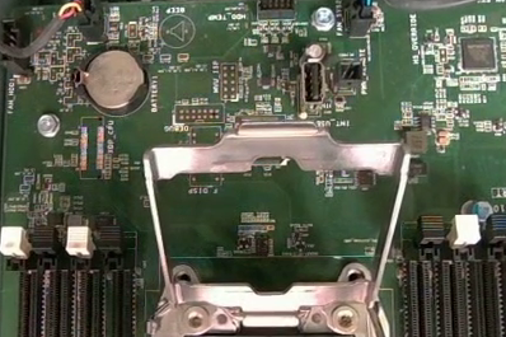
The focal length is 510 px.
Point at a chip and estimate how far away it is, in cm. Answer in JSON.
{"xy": [478, 55], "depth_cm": 16.8}
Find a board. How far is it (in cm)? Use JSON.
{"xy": [272, 226], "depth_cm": 16.5}
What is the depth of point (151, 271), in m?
0.165
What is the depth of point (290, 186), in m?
0.166
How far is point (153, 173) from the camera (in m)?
0.170
